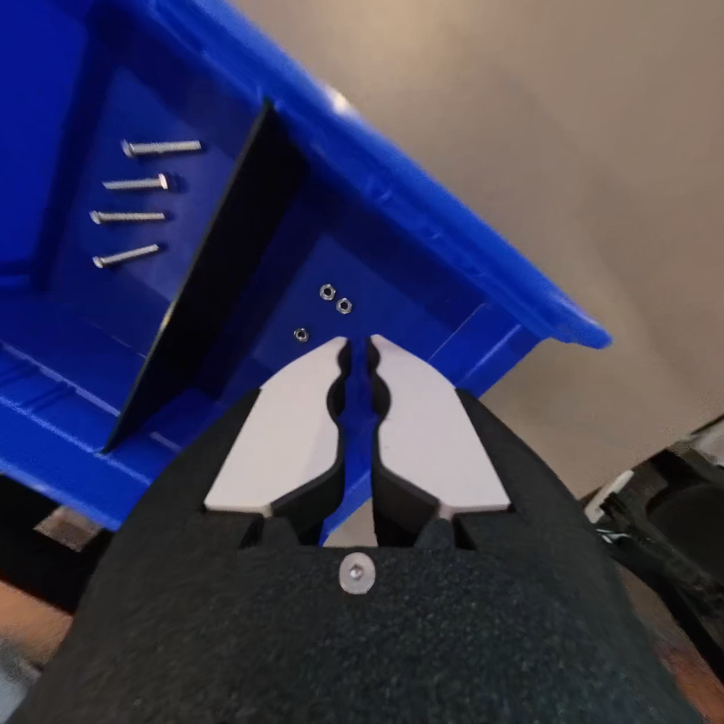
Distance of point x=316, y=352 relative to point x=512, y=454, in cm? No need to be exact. Just about 7 centimetres.
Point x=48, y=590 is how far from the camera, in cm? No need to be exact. Approximately 27 centimetres.
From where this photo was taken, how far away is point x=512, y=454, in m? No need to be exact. It's roughly 0.07 metres from the lens.
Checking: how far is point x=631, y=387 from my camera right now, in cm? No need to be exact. 20 centimetres from the camera.
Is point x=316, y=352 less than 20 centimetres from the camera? yes
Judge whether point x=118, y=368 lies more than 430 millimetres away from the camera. no
